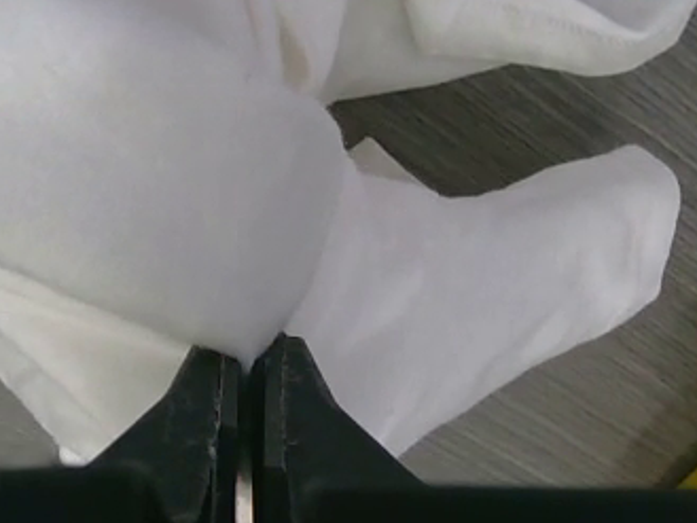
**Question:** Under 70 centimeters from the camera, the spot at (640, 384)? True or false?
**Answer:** true

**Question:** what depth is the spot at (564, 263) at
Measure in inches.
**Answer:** Roughly 8.8 inches.

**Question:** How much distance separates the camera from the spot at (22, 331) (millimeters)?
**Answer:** Looks like 157 millimeters.

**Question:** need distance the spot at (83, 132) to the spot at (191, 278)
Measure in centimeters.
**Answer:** I'd say 3.0 centimeters.

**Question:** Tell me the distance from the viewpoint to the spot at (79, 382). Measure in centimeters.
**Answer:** It's 15.9 centimeters away.

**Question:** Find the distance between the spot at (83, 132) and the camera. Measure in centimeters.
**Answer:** Looks like 13.3 centimeters.

